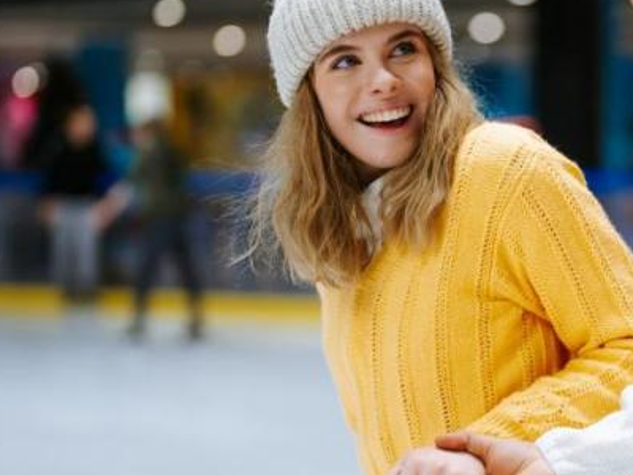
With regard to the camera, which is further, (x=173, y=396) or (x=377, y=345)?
(x=173, y=396)

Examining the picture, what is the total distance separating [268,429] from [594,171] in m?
5.82

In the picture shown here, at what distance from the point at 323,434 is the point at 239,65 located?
1149cm

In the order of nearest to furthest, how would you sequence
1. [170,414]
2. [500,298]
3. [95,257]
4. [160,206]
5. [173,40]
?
[500,298], [170,414], [160,206], [95,257], [173,40]

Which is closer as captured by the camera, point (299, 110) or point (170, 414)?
point (299, 110)

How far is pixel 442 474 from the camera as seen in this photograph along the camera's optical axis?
47.6 inches

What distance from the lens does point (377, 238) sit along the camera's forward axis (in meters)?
1.55

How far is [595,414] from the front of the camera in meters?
1.41

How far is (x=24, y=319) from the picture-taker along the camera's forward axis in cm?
1226

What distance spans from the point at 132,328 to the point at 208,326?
37.4 inches

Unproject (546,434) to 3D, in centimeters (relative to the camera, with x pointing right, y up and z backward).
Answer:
(19, -17, -131)

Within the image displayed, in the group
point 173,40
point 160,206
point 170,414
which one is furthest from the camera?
point 173,40

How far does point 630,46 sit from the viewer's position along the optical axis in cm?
1322

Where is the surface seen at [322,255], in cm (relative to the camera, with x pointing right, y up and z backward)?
(1, -2, -152)

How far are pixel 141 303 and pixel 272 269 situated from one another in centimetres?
873

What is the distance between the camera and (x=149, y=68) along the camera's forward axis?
1883 cm

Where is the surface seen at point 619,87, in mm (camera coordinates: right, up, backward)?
(2580, 1279, -13257)

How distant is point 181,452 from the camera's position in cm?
664

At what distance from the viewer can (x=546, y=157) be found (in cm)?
151

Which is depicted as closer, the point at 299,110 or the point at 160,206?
the point at 299,110

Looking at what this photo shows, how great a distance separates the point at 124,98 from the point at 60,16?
3.96ft

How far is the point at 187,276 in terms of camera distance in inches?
417

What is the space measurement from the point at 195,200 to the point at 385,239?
37.7ft
